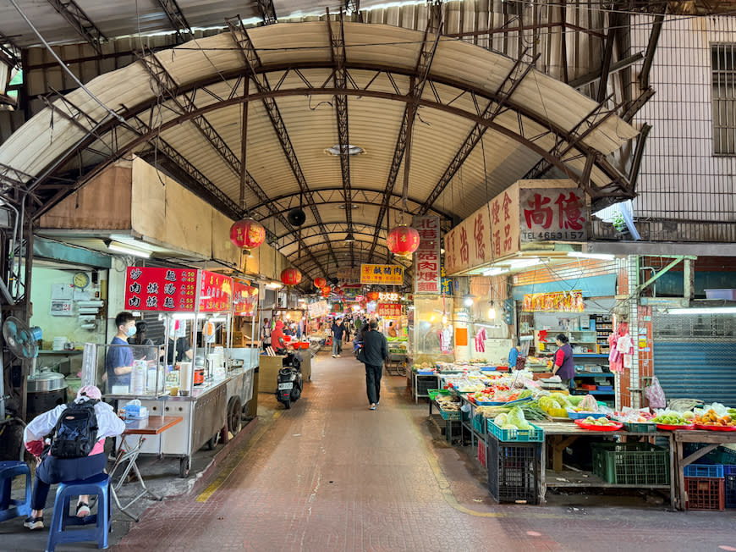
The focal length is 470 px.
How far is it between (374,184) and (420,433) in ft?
29.9

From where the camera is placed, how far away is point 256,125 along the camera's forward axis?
1043 cm

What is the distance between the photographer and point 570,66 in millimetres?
7504

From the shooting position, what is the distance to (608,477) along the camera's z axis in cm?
539

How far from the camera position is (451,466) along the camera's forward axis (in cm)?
671

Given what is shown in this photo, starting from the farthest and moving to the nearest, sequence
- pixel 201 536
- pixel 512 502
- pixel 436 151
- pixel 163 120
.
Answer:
pixel 436 151
pixel 163 120
pixel 512 502
pixel 201 536

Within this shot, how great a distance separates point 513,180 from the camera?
10984mm

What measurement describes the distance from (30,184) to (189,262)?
3.99 m

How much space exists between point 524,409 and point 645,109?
529 cm

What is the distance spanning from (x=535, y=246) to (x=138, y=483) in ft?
20.4

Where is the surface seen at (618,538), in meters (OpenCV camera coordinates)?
(2.41, 2.51, 4.48)

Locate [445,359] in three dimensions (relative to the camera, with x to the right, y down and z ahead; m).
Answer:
(2.11, 2.27, 12.76)

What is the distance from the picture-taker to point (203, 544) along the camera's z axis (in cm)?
425

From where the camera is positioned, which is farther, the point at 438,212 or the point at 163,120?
the point at 438,212

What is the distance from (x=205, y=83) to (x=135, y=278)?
3487mm

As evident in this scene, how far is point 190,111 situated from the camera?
7668 mm

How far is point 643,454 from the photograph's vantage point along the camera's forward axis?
536 centimetres

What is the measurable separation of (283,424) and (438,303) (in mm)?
5770

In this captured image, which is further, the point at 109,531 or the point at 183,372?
the point at 183,372

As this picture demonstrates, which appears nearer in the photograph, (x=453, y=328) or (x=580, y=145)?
(x=580, y=145)

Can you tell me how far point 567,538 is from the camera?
446 cm

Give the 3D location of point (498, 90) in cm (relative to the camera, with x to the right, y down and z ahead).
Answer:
(213, -303, 763)

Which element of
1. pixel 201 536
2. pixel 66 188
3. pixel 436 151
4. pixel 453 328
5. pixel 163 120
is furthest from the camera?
pixel 453 328
